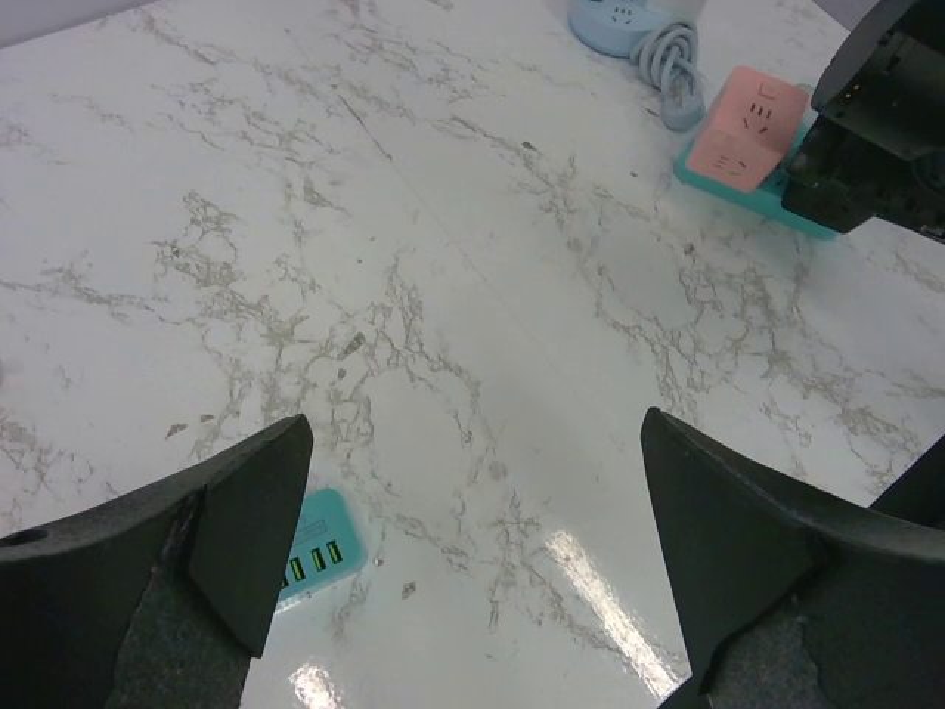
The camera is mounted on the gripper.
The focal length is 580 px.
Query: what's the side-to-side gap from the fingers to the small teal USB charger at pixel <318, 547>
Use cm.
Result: 9.1 to the left
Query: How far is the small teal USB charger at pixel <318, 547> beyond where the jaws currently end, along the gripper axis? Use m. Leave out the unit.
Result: 0.044
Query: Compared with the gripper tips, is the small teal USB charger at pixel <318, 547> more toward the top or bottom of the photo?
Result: bottom
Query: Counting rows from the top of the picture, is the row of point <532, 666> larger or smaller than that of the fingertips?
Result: larger
